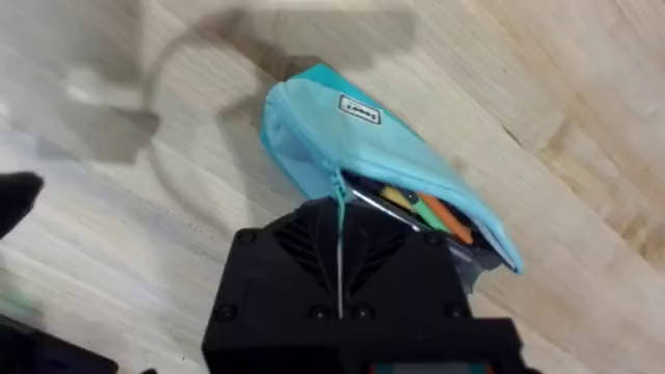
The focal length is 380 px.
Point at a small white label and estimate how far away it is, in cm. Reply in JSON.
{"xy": [354, 108], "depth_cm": 26.6}
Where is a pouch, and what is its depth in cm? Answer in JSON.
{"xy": [330, 133], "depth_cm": 23.2}
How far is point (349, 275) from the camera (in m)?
0.15
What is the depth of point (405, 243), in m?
0.16
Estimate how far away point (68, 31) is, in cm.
25.7
